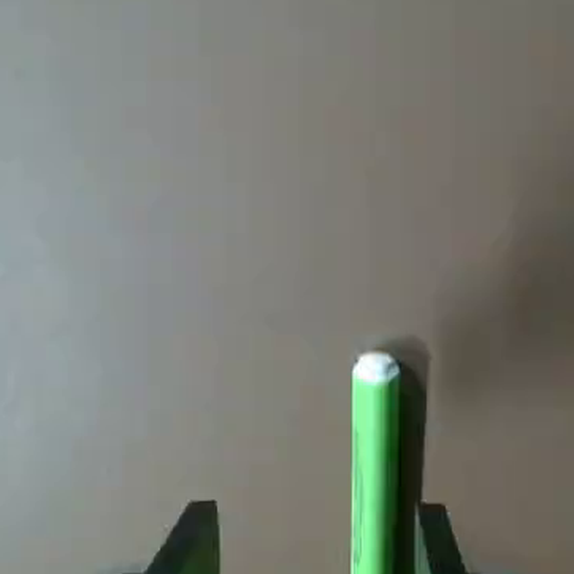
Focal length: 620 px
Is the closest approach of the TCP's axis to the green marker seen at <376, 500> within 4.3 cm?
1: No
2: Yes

2

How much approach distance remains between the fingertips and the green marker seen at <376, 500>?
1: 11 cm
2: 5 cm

2

